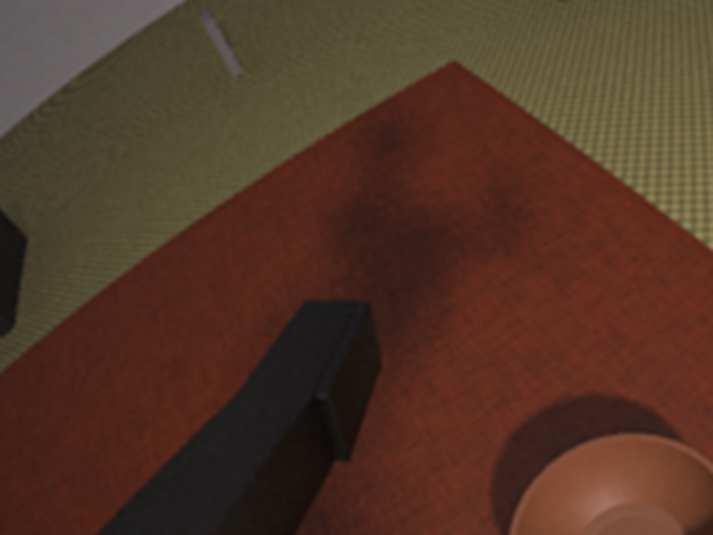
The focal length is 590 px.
1. What depth does the camera see pixel (329, 228) at?
0.562 metres
2. Pixel (415, 420) is how far from the camera?
0.395 metres
3. Guess how far pixel (471, 265) is from the lens.
0.457 metres
4. Could you estimate how far pixel (109, 225) is from the camera?
2.173 metres
5. Which is farther out, pixel (288, 100) or pixel (528, 165)?
pixel (288, 100)
6. Based on this photo, what's the distance between pixel (288, 100) and pixel (109, 225)?
0.833 metres
7. Need depth of pixel (563, 223) from the camera.
0.441 metres
